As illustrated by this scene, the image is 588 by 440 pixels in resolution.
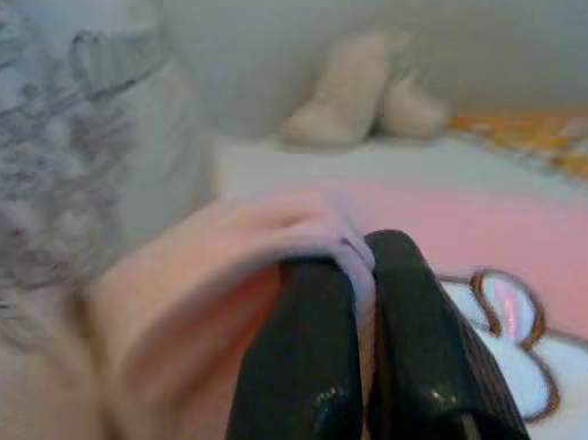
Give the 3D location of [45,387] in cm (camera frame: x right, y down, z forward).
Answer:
(-11.4, 7.7, 22.1)

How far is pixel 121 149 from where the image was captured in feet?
1.515

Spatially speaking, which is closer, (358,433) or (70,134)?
(358,433)

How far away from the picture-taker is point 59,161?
13.09 inches

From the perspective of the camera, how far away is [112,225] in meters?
0.406

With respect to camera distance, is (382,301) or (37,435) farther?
(37,435)

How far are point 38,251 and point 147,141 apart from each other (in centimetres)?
30.4

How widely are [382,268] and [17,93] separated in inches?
11.83

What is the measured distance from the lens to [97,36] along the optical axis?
466mm

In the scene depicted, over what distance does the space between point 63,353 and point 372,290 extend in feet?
0.739

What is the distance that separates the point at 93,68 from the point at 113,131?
0.194ft

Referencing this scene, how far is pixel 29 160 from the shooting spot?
0.289 meters

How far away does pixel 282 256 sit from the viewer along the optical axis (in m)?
0.082

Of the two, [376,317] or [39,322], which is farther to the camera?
[39,322]

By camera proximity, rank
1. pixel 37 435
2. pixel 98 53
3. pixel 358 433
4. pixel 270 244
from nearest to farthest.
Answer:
pixel 358 433
pixel 270 244
pixel 37 435
pixel 98 53

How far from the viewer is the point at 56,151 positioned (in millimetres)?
332

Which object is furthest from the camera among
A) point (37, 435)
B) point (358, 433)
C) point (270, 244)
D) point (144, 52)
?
point (144, 52)

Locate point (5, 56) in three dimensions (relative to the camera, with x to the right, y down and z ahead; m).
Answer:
(-0.178, -0.101, 0.293)

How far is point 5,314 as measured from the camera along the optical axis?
21.4 centimetres

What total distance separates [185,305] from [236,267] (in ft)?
0.050

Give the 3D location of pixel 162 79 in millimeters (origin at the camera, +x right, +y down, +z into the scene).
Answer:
(-194, -208, 695)

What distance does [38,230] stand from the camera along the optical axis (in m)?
0.273
